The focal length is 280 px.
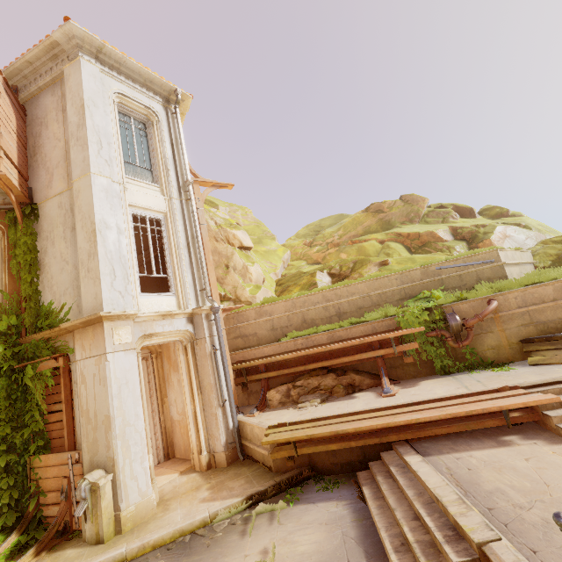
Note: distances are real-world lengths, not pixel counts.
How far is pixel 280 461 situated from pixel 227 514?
157cm

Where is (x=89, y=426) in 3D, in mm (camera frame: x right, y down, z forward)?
(-4297, 3255, 6293)

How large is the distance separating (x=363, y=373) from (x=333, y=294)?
10.4ft

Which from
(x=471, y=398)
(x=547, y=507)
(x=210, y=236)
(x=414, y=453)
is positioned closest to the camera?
(x=547, y=507)

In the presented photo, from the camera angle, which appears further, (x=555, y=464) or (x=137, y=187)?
(x=137, y=187)

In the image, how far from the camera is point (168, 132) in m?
10.2

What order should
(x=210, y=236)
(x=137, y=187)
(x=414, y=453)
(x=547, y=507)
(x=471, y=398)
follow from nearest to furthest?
(x=547, y=507), (x=414, y=453), (x=471, y=398), (x=137, y=187), (x=210, y=236)

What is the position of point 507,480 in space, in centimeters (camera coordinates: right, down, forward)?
(334, 294, 414)

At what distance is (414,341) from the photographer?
28.3 ft

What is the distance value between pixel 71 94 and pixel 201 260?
19.6 ft

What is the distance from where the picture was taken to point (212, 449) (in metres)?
8.02

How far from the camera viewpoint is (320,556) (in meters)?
4.25

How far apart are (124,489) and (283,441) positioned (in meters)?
3.47

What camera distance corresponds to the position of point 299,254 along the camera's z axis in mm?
23281

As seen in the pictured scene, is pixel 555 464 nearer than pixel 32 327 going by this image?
Yes

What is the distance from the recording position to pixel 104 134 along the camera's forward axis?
8.14 m

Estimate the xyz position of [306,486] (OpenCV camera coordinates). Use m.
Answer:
(0.56, 4.60, 6.30)

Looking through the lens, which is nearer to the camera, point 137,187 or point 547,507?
point 547,507

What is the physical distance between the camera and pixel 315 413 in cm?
732

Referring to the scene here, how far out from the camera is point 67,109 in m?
8.16

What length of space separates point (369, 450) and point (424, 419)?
168 centimetres

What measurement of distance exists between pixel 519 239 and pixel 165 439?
20.5 meters

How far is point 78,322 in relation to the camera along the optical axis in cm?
660
